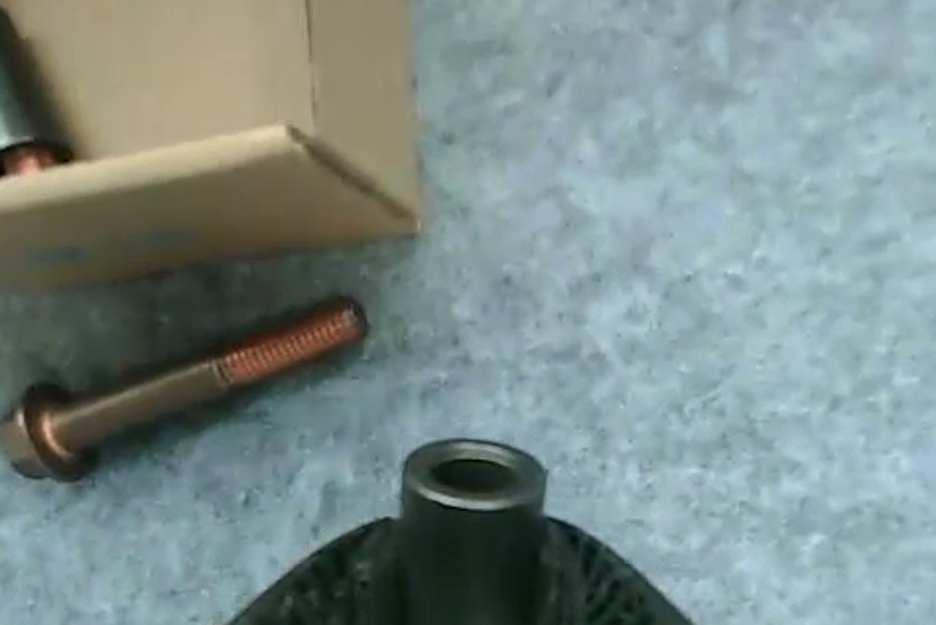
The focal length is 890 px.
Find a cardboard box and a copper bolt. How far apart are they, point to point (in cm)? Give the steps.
Cardboard box: pixel (219, 48), depth ≈ 18.4 cm
Copper bolt: pixel (54, 432), depth ≈ 17.4 cm
Gap across the image ≈ 8.4 cm
Depth gap = 18.4 - 17.4 = 1.0 cm
Distance = √(gap across the image² + depth gap²) = √(8.4² + 1.0²) = 8.5 cm
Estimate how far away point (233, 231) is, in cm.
15.9
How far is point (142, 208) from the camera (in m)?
0.141
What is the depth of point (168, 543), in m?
0.181
